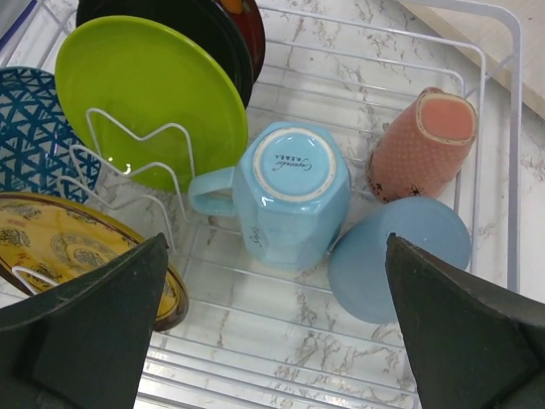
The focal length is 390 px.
Q1. Which direction, right or left, would the round blue mug seen at x=428, y=223 need to go to end up on the other side of the light-blue mug seen at x=289, y=182 as seen by the camera?
A1. Left.

Q2. With the gripper at the image centre, which of its sides is more likely to bump the small blue patterned dish seen at x=20, y=136, left or right?
A2. Left.

Q3. From the camera's view, the round blue mug seen at x=428, y=223 is on which side of the light-blue mug seen at x=289, y=182: left or right?
A3. Right.

Q4. Does moving the small blue patterned dish seen at x=20, y=136 to the image centre require decreasing its x-coordinate?
A4. No.

